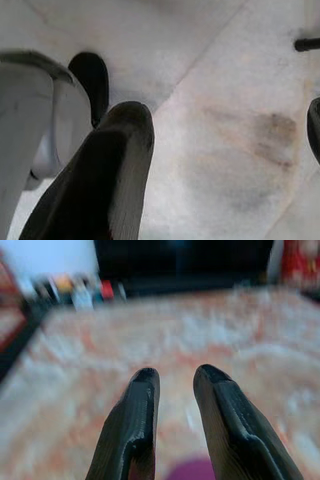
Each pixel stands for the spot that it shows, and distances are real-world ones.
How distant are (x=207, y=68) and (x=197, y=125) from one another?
10.6 centimetres

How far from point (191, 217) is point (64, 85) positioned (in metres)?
0.462

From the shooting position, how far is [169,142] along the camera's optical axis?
639 mm

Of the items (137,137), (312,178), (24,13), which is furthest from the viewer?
(312,178)

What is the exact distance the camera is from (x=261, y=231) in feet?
2.198

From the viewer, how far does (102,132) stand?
7.9cm

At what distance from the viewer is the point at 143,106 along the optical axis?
0.332ft

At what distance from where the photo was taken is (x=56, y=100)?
9.69 inches

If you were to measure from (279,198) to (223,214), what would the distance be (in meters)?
0.115

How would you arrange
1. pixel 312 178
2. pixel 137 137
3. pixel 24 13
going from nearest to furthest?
1. pixel 137 137
2. pixel 24 13
3. pixel 312 178

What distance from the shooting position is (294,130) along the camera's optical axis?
25.38 inches

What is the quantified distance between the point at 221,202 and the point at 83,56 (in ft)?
1.216

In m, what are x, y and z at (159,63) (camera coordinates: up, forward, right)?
(0.103, 0.615, -0.001)

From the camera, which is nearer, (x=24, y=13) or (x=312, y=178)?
(x=24, y=13)

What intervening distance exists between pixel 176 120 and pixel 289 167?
0.241m

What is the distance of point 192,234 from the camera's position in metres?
0.666

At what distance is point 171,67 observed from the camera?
617 mm

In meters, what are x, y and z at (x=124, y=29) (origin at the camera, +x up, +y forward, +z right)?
(0.161, 0.604, -0.063)

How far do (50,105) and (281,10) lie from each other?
52.2cm

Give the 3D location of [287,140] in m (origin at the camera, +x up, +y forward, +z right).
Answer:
(-0.040, 0.647, 0.247)

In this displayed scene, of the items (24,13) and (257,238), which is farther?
(257,238)

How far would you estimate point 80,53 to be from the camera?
607 mm
